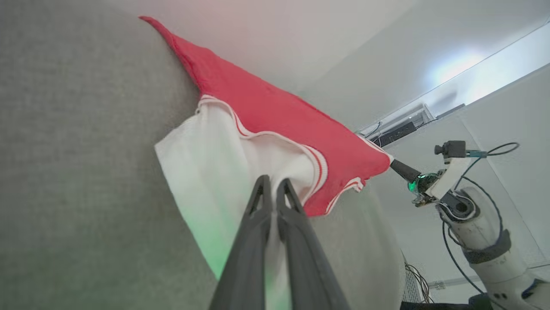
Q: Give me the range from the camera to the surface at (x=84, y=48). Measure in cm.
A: 16.8 centimetres
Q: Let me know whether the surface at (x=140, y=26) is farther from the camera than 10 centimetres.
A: yes
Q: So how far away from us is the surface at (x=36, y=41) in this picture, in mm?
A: 143 millimetres
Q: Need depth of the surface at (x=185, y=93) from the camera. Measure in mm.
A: 216 millimetres
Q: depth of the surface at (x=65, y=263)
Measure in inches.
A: 4.0 inches
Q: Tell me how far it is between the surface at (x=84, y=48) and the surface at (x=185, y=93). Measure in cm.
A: 8.4 centimetres
